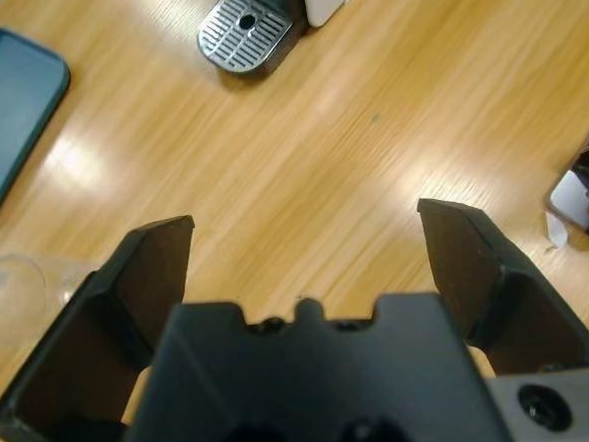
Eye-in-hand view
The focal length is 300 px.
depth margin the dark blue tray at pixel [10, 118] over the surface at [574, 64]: 97 millimeters
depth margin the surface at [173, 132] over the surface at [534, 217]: 75 millimeters
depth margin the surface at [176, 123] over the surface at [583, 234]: 86 millimeters
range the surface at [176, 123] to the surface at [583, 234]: 410 millimeters
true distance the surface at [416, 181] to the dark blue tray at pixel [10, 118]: 475 millimeters
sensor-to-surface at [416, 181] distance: 282 millimeters
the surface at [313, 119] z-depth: 309 millimeters
